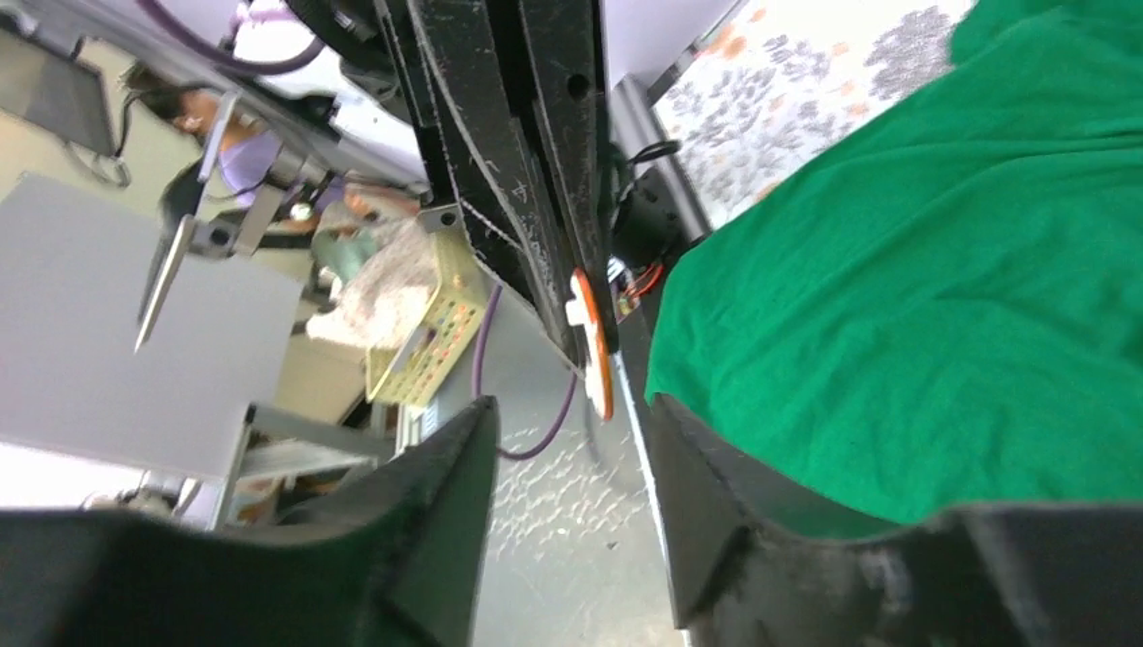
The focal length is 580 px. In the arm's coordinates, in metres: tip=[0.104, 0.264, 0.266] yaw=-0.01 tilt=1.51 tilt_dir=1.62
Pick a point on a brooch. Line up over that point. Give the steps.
Brooch: at (592, 356)
Where the gripper would land: (968, 556)
Gap right in the image ≈ -0.002 m
Gap up in the image ≈ 0.019 m
Image right, in the arm's axes = (cos(yaw), sin(yaw)) = (cos(-0.01), sin(-0.01)) = (1.000, -0.010)
Image up, in the arm's axes = (-sin(yaw), cos(yaw)) = (0.010, 1.000)
Move = gap right · image right + gap up · image up = -0.002 · (1.000, -0.010) + 0.019 · (0.010, 1.000) = (-0.002, 0.019) m
Target = tip + move = (0.104, 0.264) + (-0.002, 0.019) = (0.102, 0.283) m
Distance to move = √((-0.002)² + 0.019²) = 0.019 m
Already lined up (within 0.02 m)? 0.019 < 0.02, so yes
